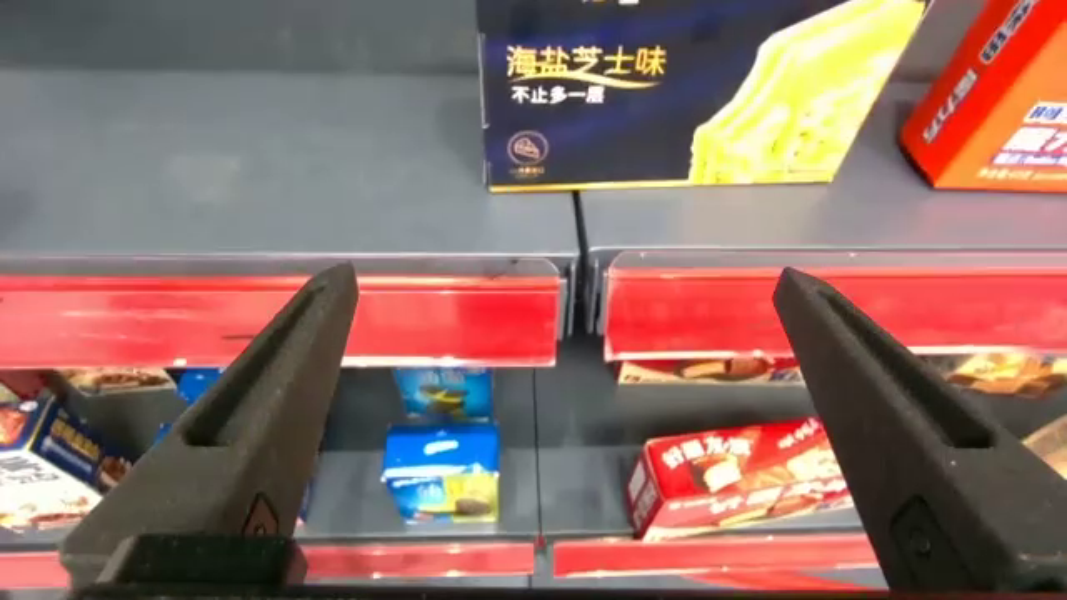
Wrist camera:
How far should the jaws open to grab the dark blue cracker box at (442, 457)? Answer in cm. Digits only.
9.4
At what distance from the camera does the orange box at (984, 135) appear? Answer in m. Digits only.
0.225
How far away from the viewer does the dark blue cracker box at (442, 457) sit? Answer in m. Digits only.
0.454
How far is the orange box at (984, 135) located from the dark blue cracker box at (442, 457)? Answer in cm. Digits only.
40.3
